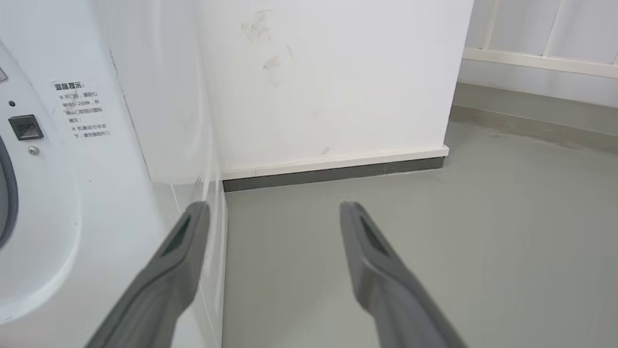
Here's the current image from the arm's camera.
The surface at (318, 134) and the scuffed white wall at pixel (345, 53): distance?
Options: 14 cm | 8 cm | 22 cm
22 cm
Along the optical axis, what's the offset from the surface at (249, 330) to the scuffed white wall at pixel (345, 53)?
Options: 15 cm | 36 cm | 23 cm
23 cm
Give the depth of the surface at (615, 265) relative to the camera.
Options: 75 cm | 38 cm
75 cm
